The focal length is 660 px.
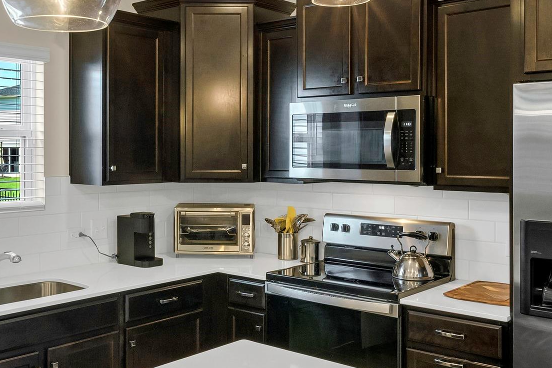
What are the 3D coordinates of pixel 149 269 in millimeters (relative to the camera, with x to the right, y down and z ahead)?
(-733, 497, 3783)

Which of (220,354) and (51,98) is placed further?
(51,98)

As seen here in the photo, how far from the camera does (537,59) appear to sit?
2749 mm

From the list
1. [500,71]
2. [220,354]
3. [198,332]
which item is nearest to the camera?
[220,354]

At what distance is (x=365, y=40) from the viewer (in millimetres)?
3485

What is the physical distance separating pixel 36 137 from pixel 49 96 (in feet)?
0.81

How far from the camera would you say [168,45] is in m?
3.94

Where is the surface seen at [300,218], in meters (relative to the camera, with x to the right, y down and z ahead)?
(0.14, 0.21, 4.17)

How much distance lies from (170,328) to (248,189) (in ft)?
4.24

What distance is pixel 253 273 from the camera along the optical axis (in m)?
3.76

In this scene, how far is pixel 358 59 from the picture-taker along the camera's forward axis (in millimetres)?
3519

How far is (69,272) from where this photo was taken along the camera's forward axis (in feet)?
11.9

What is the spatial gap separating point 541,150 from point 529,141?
58 mm

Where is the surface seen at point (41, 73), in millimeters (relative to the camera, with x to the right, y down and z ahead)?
(-1339, -632, 3603)

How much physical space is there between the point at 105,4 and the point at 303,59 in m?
2.57

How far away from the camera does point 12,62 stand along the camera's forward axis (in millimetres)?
3490

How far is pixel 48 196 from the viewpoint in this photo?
364 cm

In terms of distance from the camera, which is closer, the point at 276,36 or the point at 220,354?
the point at 220,354

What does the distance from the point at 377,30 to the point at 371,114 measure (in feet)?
1.42

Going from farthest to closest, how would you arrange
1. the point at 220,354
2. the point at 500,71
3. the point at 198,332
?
the point at 198,332, the point at 500,71, the point at 220,354

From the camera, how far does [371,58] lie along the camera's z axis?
3.48 meters

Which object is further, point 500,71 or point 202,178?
point 202,178

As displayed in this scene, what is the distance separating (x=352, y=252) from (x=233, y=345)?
1.78 meters
